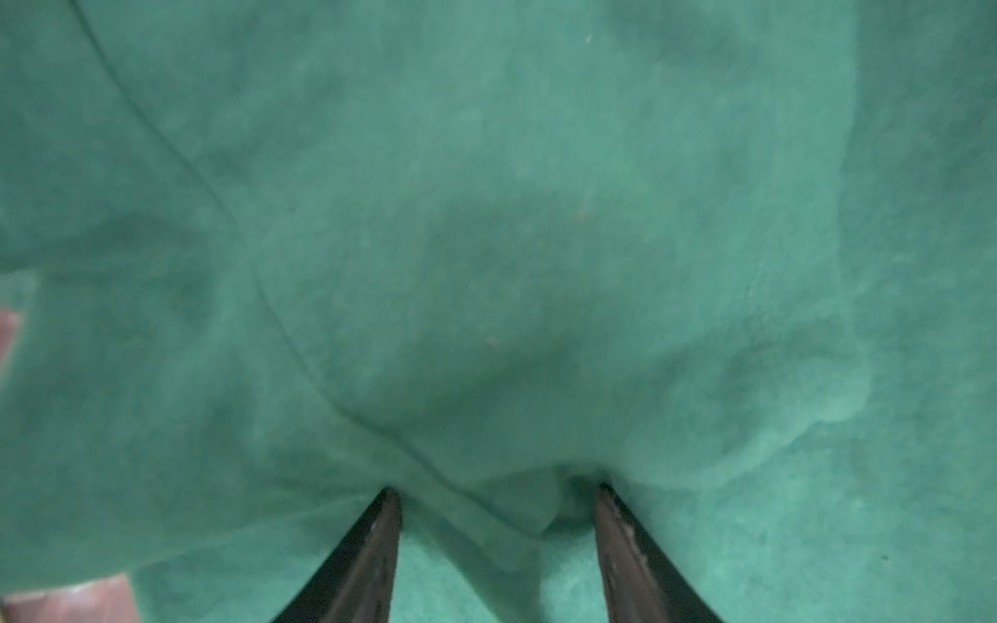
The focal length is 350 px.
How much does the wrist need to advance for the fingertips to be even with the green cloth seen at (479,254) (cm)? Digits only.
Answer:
2.5
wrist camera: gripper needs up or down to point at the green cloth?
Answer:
up
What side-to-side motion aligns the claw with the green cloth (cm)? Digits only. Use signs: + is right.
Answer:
-0.3
